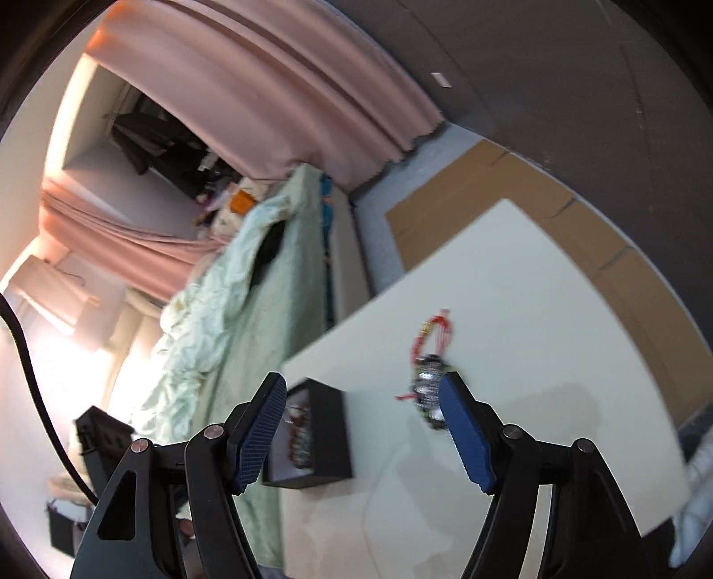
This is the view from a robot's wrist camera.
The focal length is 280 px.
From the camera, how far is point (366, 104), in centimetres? about 117.8 centimetres
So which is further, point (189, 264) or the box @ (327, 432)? point (189, 264)
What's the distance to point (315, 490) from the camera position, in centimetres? about 27.6 centimetres
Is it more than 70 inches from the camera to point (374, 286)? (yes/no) no
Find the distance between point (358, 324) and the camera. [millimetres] about 371 millimetres
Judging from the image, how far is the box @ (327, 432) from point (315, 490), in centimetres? about 9.6 centimetres
